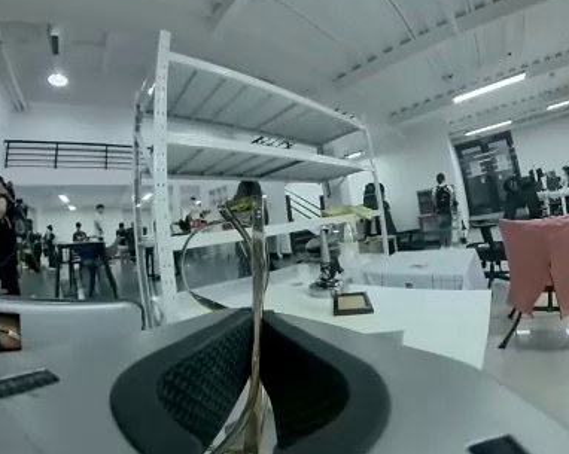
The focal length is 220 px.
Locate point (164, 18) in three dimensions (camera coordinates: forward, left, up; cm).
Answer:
(124.3, 98.9, 174.3)

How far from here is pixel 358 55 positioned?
7.237 ft

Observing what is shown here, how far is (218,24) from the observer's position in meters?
1.313

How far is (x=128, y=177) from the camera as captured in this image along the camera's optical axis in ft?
17.006

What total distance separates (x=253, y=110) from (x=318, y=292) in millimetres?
1263

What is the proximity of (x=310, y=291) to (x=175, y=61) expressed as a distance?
1123 mm

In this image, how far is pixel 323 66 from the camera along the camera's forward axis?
235.9 cm

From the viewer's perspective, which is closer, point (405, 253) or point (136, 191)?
point (136, 191)

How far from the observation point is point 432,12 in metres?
1.471

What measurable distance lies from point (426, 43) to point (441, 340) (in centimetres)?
292.1

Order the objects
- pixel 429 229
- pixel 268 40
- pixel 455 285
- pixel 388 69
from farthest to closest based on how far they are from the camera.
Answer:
pixel 429 229, pixel 388 69, pixel 268 40, pixel 455 285

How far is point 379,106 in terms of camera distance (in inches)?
142.56

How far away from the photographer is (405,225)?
16.722 ft

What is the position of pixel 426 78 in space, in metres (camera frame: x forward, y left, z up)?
(2.745, -2.274, 2.202)

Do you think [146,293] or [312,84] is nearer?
[146,293]

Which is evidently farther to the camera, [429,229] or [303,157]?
[429,229]

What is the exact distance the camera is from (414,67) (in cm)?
248.3

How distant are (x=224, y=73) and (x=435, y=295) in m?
1.281

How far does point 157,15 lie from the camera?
1.190m

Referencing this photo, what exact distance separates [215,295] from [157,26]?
2249 mm

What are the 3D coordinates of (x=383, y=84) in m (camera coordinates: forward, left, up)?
(2.887, -1.565, 2.114)

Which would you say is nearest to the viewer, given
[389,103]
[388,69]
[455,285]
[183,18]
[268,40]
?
[455,285]

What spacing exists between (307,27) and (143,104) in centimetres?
176.0
